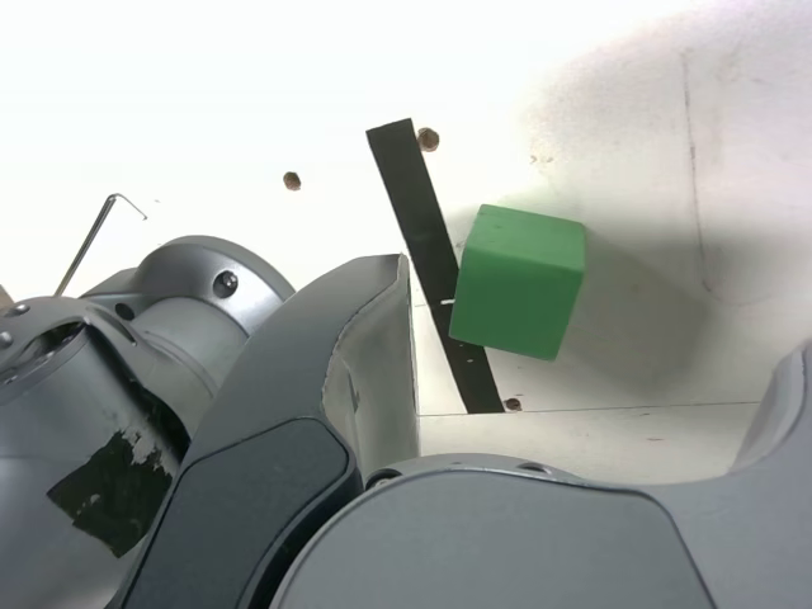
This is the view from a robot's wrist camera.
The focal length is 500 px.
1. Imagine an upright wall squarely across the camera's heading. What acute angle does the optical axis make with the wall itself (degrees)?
36°
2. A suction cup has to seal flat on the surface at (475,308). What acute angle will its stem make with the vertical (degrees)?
0°
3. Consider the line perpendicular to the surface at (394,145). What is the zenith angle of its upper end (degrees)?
1°
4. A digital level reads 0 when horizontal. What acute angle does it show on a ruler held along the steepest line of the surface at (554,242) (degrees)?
90°
